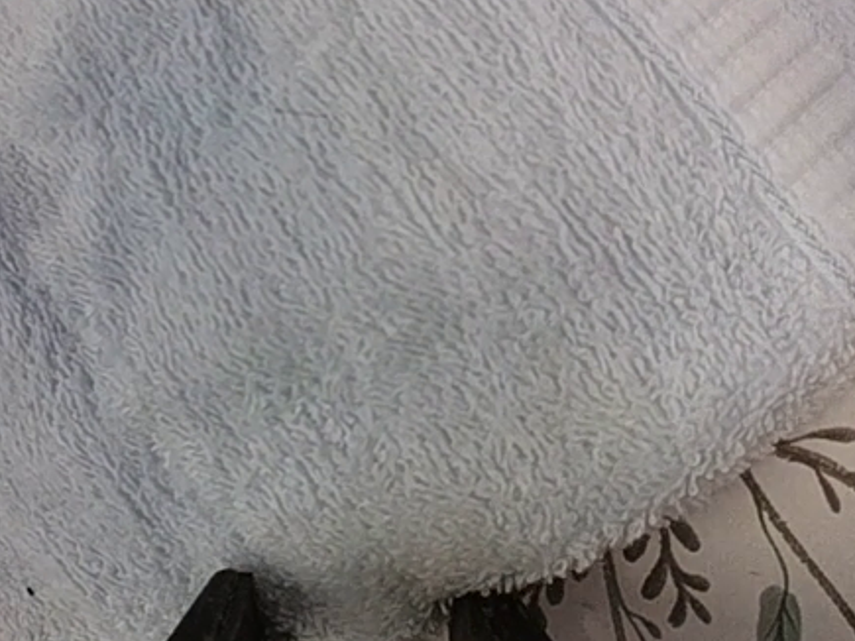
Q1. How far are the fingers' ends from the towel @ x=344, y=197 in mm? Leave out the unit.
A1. 60

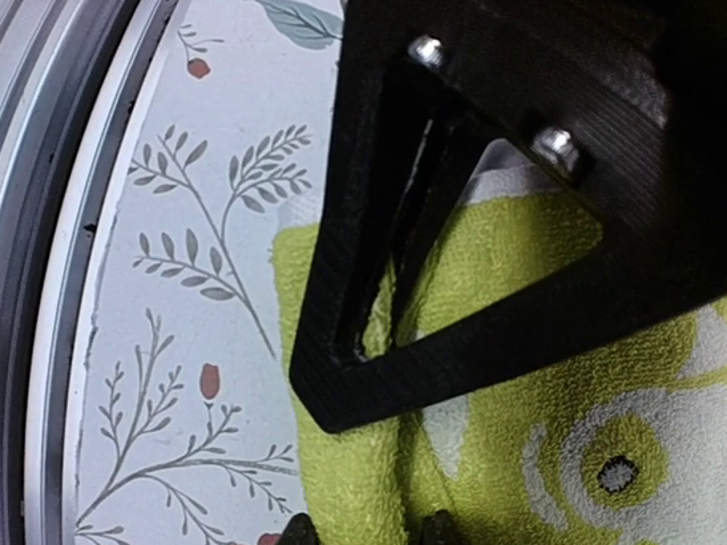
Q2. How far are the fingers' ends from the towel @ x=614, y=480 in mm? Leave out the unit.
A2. 57

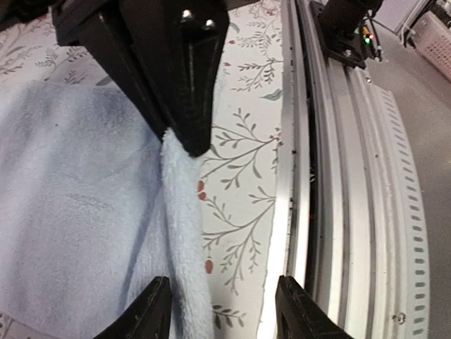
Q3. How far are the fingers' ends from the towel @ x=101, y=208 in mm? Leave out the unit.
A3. 81

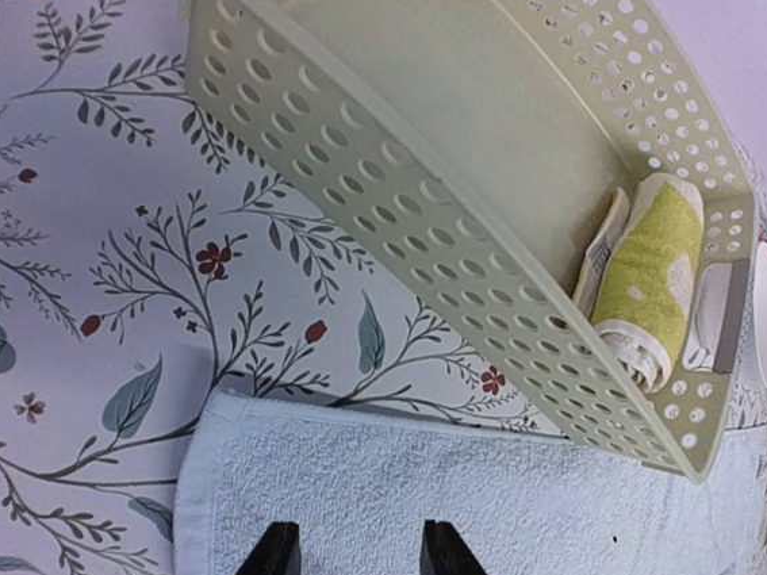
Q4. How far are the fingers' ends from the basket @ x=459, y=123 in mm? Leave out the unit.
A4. 191

